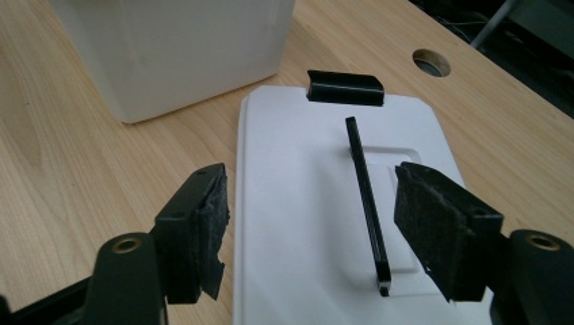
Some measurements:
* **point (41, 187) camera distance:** 7.9 inches
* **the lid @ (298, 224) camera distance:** 7.5 inches
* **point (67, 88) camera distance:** 9.7 inches
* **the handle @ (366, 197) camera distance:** 6.9 inches
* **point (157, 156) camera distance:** 9.0 inches
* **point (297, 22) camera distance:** 13.7 inches
